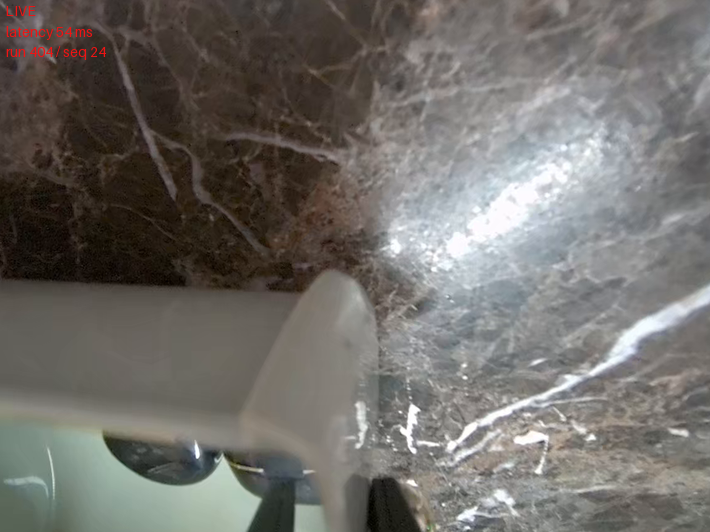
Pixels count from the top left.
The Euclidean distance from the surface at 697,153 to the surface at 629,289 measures 4.1cm.
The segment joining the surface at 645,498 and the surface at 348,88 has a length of 21.8cm.
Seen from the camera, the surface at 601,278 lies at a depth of 13.2cm.
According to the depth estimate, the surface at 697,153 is 10.7cm from the camera.
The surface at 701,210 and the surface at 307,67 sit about 10.8cm from each other.
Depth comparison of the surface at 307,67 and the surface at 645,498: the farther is the surface at 645,498.
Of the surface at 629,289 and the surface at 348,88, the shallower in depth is the surface at 348,88.
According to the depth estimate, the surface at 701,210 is 11.6cm from the camera.
